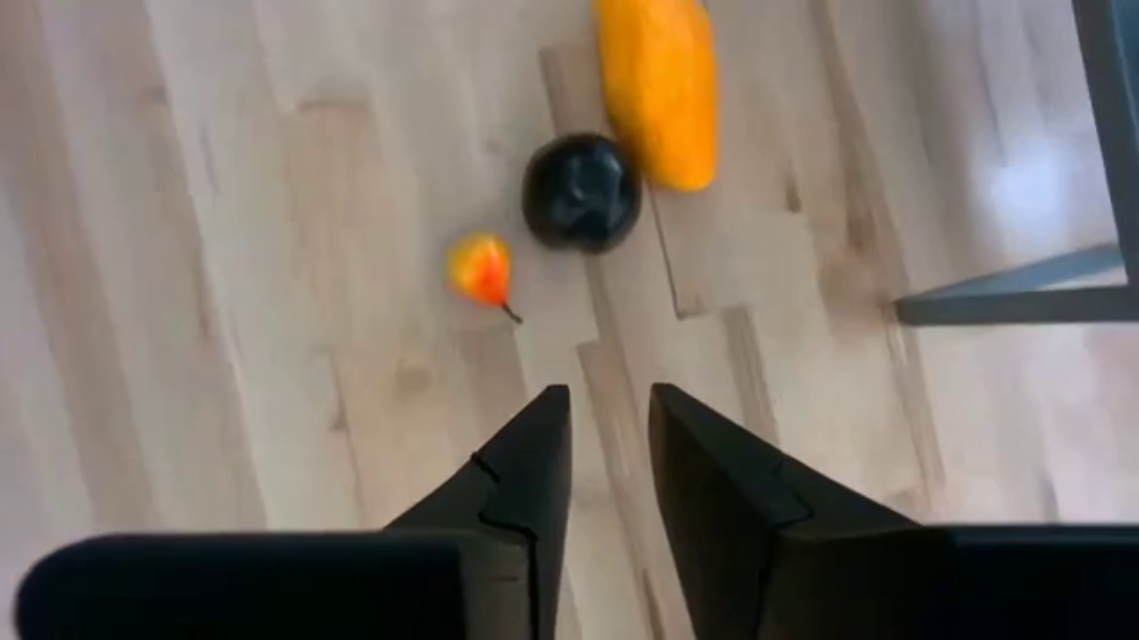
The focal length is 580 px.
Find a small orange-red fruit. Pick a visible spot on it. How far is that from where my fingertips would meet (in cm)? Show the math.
Where the fingertips would meet: pixel (624, 417), depth ≈ 10.9 cm
Small orange-red fruit: pixel (479, 269), depth ≈ 26.9 cm
Forward = object depth - fingertip depth = 26.9 - 10.9 = 16.0 cm
Right of the fingertips ≈ -5.1 cm
Down from the fingertips ≈ -4.1 cm
Distance = √(forward² + right² + down²) = √(16.0² + (-5.1)² + (-4.1)²) = 17.3 cm
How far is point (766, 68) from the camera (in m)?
0.325
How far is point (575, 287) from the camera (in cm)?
30.3
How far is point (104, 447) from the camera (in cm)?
26.1
